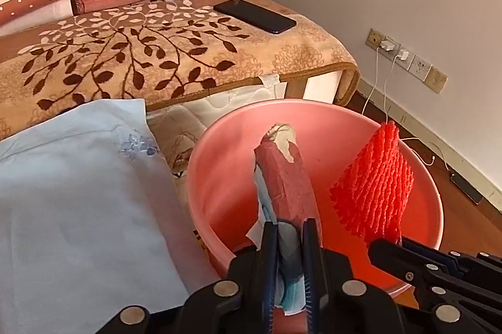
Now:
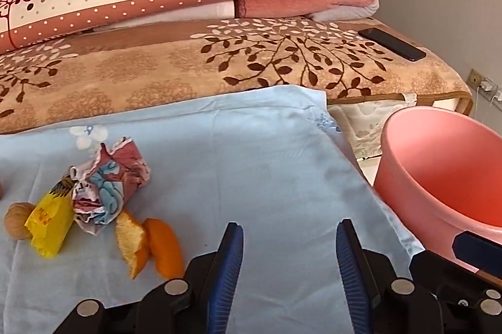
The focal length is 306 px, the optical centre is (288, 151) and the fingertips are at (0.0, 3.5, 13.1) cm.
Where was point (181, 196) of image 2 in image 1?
out of view
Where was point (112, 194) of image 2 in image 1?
out of view
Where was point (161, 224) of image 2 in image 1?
out of view
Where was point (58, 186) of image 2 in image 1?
out of view
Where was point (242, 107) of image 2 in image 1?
[40, 144]
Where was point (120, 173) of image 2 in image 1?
out of view
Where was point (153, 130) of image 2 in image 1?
out of view
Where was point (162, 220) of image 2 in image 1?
out of view
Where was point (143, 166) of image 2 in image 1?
out of view
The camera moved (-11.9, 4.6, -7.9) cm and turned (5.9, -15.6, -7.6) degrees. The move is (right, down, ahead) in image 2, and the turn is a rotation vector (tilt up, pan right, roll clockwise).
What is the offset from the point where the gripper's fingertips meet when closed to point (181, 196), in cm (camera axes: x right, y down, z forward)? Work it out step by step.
Match in image 1: out of view, so can't triangulate
Depth ≈ 26.4 cm
Right of the camera ≈ -9.8 cm
Down from the camera ≈ 4.1 cm
Offset = (right, down, depth) − fingertips = (-9.8, 4.1, 26.4) − (0.0, 3.5, 13.1) = (-9.8, 0.6, 13.3) cm
Between the fingers? no
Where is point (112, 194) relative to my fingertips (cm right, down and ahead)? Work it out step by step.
Match in image 1: out of view, so can't triangulate
Depth ≈ 20.5 cm
Right of the camera ≈ -13.6 cm
Down from the camera ≈ 3.3 cm
Offset = (right, down, depth) − fingertips = (-13.6, 3.3, 20.5) − (0.0, 3.5, 13.1) = (-13.6, -0.2, 7.4) cm
Between the fingers? no
